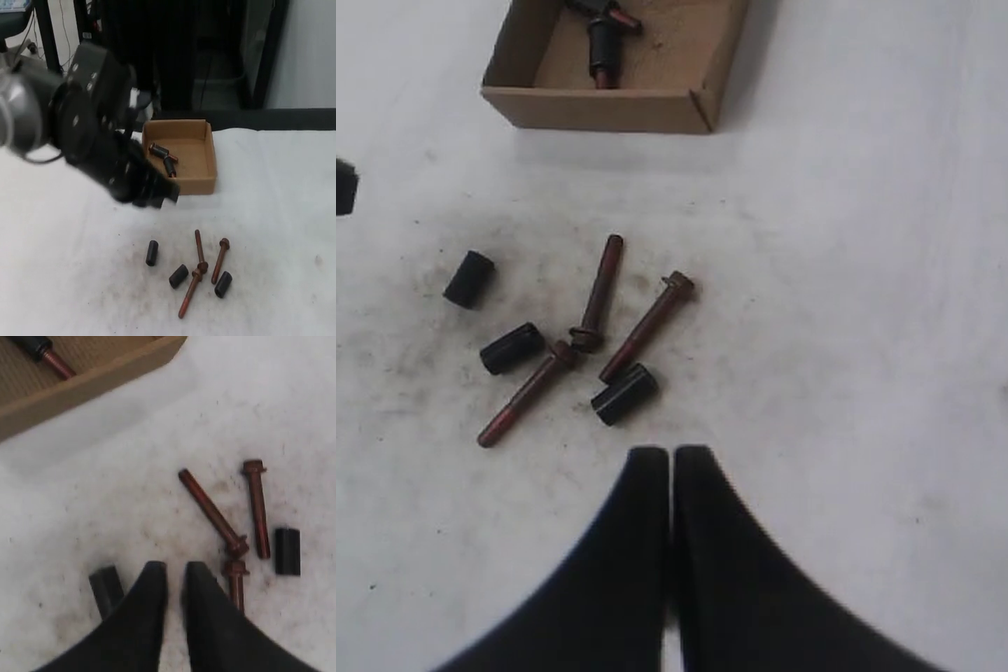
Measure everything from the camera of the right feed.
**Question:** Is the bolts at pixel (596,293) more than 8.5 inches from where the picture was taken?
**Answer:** yes

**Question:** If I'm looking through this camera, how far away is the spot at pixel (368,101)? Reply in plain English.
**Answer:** The camera sees the spot at pixel (368,101) at a depth of 21.4 inches.

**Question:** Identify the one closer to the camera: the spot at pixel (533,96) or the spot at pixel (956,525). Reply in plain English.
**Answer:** Out of the spot at pixel (533,96) and the spot at pixel (956,525), closest to the camera is the spot at pixel (956,525).

